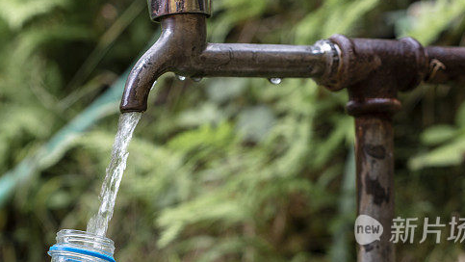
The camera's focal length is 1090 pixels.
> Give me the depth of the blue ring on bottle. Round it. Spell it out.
fifty centimetres
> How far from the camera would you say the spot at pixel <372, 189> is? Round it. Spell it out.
fifty-six centimetres
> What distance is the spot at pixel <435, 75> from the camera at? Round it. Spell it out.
fifty-seven centimetres
